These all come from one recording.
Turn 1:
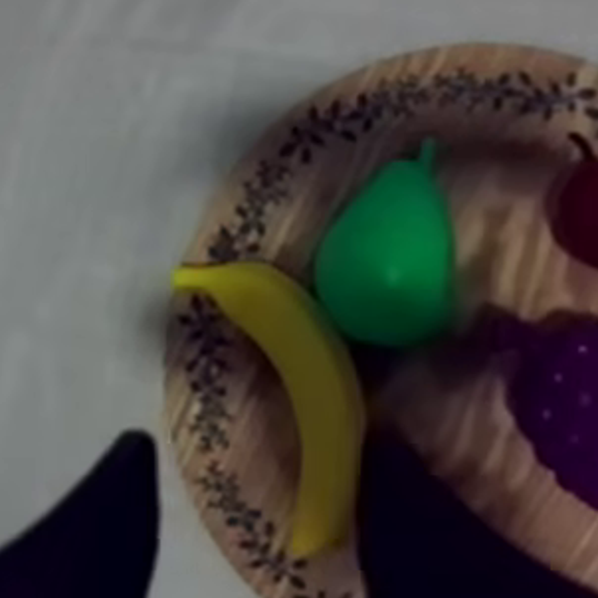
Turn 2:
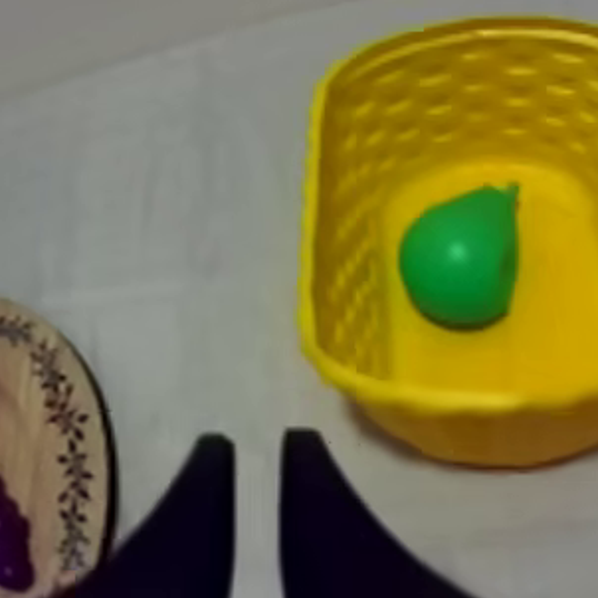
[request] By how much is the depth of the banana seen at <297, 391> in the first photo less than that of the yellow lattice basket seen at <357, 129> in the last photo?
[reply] 3.0 inches
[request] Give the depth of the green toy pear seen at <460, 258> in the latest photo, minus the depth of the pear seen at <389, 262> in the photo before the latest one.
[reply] 2.4 inches
